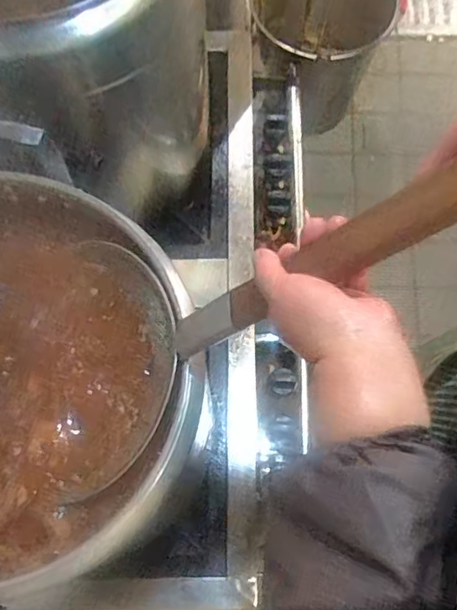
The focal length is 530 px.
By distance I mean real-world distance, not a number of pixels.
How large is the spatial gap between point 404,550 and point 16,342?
0.494 meters

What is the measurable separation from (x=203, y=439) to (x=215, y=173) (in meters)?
0.565

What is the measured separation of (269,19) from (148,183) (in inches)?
33.85

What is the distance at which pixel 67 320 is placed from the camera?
0.614 meters

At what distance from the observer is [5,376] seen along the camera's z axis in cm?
59.2

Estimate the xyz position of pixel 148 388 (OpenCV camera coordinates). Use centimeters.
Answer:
(-8.7, 9.9, 57.3)

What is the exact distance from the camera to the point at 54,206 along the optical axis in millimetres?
656

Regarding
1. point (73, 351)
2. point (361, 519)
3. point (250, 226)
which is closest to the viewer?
point (361, 519)

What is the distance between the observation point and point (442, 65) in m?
1.827

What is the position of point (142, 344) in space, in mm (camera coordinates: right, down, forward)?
(-96, 54, 596)

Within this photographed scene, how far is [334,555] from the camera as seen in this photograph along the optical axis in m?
0.272

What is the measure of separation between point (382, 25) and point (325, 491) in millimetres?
1719

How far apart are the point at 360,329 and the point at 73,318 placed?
38.7 centimetres

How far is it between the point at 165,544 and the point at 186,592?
90 mm

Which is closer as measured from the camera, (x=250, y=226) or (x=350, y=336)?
(x=350, y=336)

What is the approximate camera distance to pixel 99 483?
0.542 meters

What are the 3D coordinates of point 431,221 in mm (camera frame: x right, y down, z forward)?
(113, -41, 307)

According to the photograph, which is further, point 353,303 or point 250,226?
point 250,226

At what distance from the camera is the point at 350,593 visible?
256 millimetres

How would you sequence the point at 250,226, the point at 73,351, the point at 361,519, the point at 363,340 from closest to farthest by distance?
the point at 361,519 → the point at 363,340 → the point at 73,351 → the point at 250,226

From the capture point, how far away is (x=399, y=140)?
1779mm

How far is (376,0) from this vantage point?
5.365 ft
